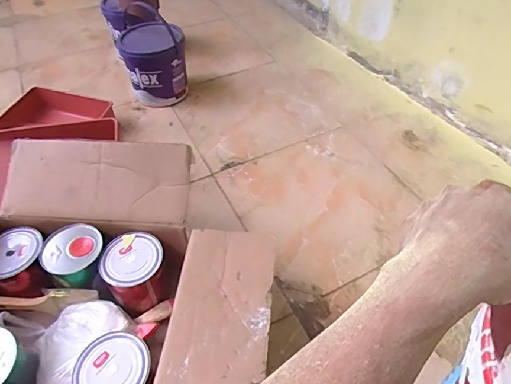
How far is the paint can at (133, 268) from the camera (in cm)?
70.1
